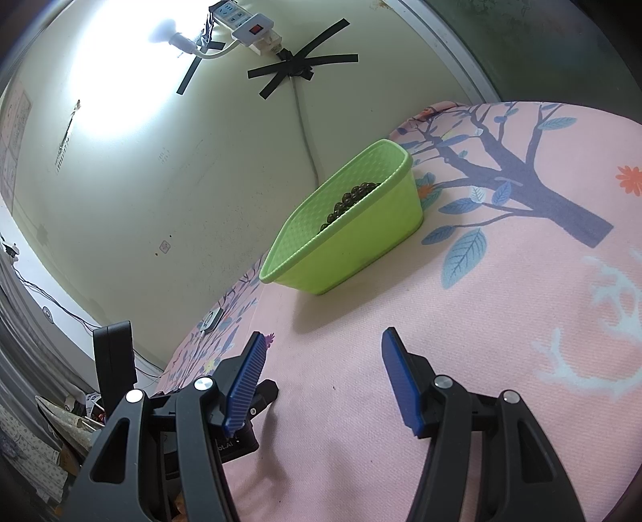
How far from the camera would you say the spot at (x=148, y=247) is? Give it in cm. The spot at (x=148, y=247) sits about 51.5 centimeters away.
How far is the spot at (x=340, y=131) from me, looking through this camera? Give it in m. The depth is 0.409 meters.
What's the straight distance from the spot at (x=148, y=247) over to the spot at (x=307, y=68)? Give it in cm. It's about 55.1 centimeters.
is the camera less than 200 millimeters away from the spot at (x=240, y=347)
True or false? False
